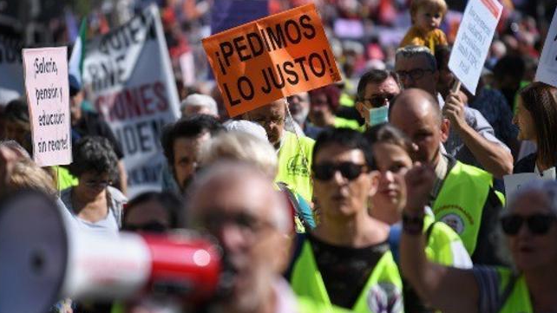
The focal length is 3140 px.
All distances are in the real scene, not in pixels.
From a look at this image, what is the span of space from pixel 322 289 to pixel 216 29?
14.8 meters

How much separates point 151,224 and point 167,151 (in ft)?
14.5

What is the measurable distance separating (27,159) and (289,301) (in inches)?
251

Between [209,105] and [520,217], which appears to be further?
[209,105]

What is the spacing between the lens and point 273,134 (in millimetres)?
14918

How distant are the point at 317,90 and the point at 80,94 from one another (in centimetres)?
168

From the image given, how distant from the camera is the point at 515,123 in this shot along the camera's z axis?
15259 mm

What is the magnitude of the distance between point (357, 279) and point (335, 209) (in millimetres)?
243

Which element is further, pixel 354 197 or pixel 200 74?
pixel 200 74

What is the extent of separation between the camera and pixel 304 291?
30.9 feet

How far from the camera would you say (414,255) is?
8.98m

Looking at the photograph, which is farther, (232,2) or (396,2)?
(396,2)

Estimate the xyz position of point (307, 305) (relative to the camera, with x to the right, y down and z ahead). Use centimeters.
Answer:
(7, 34, 723)

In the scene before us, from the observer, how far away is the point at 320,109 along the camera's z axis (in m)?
22.1

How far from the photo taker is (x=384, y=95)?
51.2 ft

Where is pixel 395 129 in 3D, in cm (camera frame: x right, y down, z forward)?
(41, -10, 1113)

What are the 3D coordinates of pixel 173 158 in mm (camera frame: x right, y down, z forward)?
(-431, 7, 12813)

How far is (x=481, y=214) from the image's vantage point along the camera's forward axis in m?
12.5

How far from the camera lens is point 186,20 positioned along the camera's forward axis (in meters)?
73.0

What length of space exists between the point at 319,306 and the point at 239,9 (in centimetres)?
1594

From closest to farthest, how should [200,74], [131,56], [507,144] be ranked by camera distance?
[507,144] → [131,56] → [200,74]

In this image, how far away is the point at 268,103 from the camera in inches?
618

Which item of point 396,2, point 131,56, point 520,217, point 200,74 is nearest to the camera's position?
point 520,217
